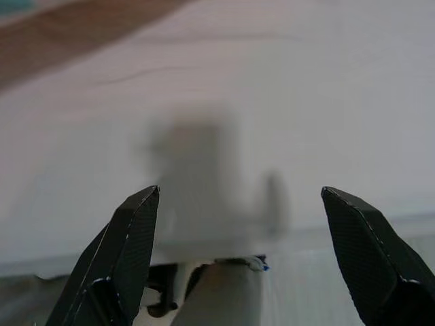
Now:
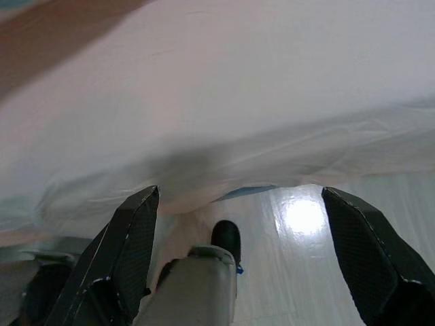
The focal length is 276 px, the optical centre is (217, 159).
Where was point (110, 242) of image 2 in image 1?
on the gripper
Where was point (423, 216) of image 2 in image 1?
hidden
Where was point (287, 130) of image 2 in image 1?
hidden
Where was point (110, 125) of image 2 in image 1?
hidden
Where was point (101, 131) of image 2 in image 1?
hidden
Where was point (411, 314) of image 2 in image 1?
on the gripper
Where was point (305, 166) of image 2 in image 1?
hidden
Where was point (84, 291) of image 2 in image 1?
on the gripper
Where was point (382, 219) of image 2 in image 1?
on the gripper
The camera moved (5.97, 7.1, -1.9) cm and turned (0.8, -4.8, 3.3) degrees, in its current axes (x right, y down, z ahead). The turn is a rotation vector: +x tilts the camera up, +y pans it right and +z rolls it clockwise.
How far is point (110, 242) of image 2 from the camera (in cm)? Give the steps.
Same point in image 1: it moves with the camera, so can't triangulate
Estimated depth ≈ 7.6 cm
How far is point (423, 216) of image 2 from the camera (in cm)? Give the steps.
Same point in image 1: hidden, so can't triangulate
Estimated depth ≈ 62.4 cm
